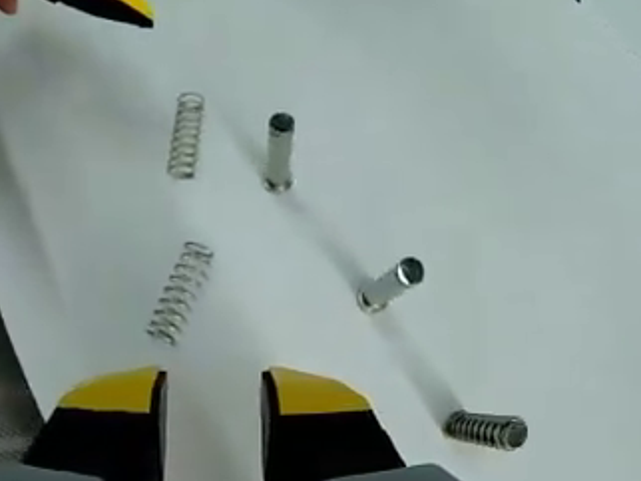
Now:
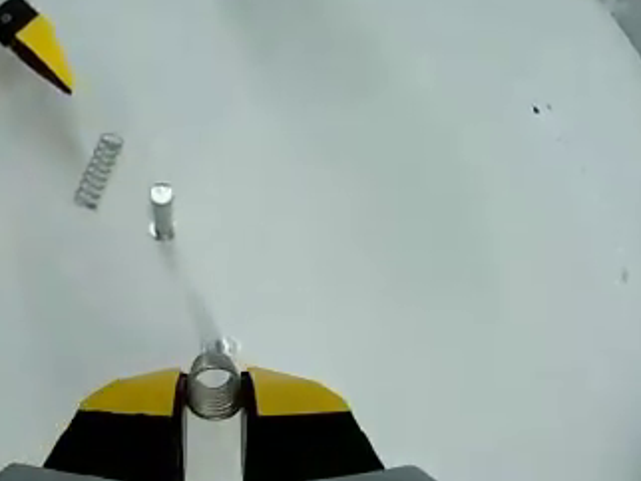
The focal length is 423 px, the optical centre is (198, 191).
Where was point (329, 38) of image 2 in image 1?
out of view
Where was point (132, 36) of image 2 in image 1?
[175, 2]
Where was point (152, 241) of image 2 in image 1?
[266, 193]
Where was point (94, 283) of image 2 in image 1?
[212, 255]
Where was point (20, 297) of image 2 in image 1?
[129, 293]
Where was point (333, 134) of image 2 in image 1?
[410, 49]
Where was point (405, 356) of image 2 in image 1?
[549, 256]
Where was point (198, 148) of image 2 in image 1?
[283, 88]
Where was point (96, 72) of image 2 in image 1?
[149, 42]
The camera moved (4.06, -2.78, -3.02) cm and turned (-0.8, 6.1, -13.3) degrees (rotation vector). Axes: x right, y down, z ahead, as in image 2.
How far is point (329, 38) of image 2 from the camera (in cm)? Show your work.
In image 1: out of view, so can't triangulate
Estimated depth ≈ 35.7 cm
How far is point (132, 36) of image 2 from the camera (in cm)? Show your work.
In image 1: (175, 2)
Lens distortion: too large to triangulate
Estimated depth ≈ 33.9 cm
